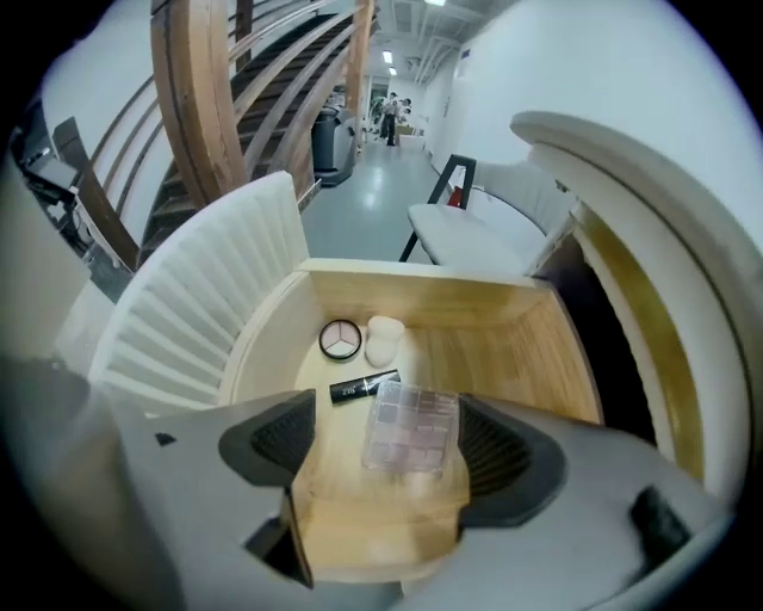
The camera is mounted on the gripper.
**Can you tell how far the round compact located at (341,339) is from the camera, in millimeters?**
About 206 millimeters.

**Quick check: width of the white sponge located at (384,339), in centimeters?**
Looks like 3.5 centimeters.

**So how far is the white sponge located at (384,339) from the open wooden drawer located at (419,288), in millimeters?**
Just about 66 millimeters.

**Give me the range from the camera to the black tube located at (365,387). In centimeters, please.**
The depth is 18.2 centimeters.

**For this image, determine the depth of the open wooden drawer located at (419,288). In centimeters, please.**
That's 16.8 centimeters.

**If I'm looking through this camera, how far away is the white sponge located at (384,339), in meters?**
Roughly 0.191 meters.

